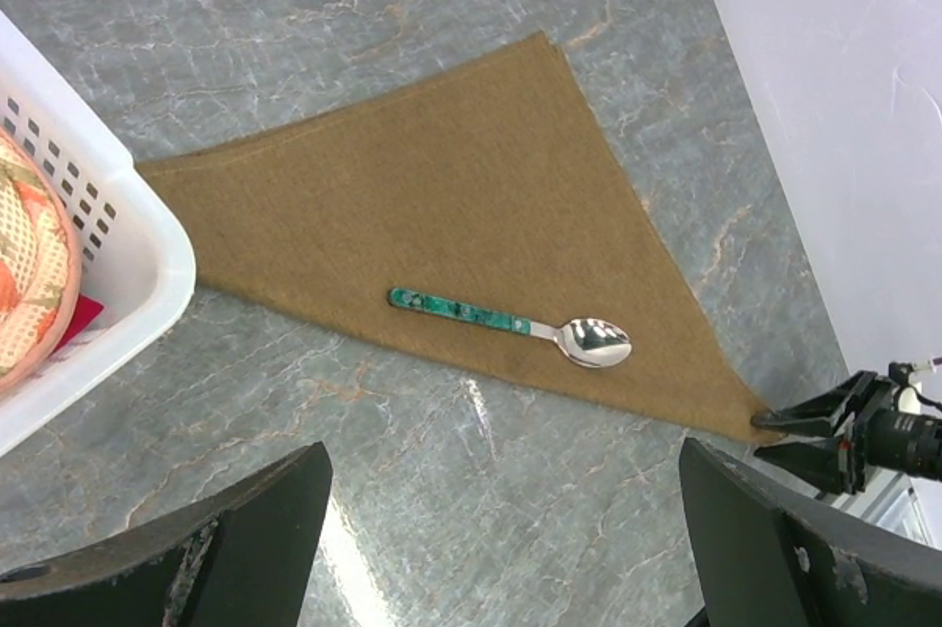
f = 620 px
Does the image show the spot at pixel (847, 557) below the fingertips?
Yes.
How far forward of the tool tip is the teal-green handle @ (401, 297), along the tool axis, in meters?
0.235
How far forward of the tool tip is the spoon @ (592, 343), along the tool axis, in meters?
0.264
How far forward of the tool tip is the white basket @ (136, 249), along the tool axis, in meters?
0.133
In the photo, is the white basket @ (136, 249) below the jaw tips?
No.
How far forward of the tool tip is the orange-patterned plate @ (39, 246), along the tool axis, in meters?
0.130
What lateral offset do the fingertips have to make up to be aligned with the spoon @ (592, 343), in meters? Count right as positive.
0.070
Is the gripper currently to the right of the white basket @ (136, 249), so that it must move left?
Yes.
